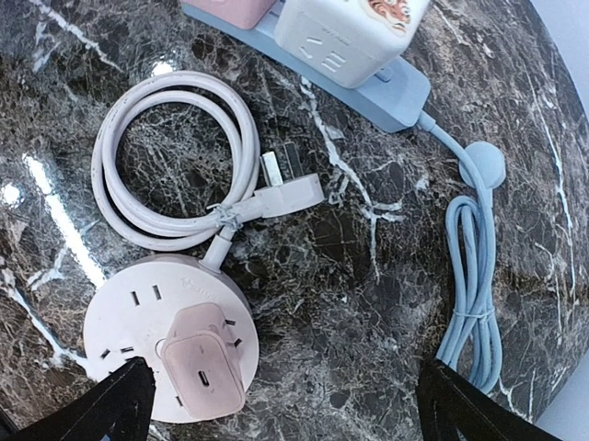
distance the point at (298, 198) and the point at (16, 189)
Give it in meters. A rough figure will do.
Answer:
Roughly 0.19 meters in a straight line.
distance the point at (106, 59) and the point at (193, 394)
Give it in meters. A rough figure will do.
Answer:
Roughly 0.20 meters in a straight line.
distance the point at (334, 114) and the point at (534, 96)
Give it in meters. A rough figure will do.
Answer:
Roughly 0.24 meters in a straight line.
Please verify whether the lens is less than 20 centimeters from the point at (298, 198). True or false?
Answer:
True
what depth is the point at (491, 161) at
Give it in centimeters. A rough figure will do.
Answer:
About 19 centimeters.
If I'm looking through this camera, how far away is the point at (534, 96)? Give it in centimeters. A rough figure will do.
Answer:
Roughly 24 centimeters from the viewpoint.
